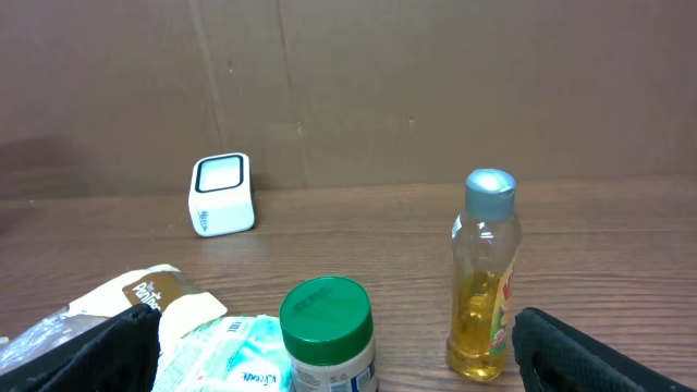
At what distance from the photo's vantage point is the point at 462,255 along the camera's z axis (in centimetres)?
24.1

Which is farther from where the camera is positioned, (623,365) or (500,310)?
(500,310)

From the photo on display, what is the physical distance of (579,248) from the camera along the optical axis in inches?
16.08

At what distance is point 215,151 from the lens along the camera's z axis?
0.66 m

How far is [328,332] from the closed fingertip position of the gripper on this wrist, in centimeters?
14.2

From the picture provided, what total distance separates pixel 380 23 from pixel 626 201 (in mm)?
436

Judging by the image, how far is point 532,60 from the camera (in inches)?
20.07

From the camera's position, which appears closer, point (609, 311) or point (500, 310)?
point (500, 310)

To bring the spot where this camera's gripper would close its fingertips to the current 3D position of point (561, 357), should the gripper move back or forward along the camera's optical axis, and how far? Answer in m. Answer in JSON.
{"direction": "back", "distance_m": 0.020}

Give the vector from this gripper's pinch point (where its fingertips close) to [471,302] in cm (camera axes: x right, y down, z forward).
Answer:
(8.9, 4.1, 15.3)

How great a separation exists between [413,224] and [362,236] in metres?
0.08

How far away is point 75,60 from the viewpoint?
2.048 ft

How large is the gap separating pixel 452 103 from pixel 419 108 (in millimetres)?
51

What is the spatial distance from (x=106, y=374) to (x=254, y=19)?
0.57m

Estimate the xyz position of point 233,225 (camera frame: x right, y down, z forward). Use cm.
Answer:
(-16.5, 4.6, 52.1)

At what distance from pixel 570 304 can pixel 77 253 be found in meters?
0.65

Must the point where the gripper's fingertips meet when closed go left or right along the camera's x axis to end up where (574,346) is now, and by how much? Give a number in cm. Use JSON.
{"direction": "right", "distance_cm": 4.7}

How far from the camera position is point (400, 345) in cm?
31.2

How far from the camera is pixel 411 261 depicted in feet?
1.38

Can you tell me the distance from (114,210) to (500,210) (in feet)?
2.26

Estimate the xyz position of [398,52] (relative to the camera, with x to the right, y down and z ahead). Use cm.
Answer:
(8.0, -21.5, 53.4)

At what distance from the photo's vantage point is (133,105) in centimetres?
64.4

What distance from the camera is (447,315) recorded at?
33.9 cm

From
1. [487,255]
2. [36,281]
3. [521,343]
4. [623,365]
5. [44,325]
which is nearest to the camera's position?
[623,365]

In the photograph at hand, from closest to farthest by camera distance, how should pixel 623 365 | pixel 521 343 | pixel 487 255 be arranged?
pixel 623 365 < pixel 521 343 < pixel 487 255

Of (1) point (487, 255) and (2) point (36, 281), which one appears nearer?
(1) point (487, 255)

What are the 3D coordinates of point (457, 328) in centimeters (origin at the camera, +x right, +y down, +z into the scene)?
(8.5, 10.1, 26.6)
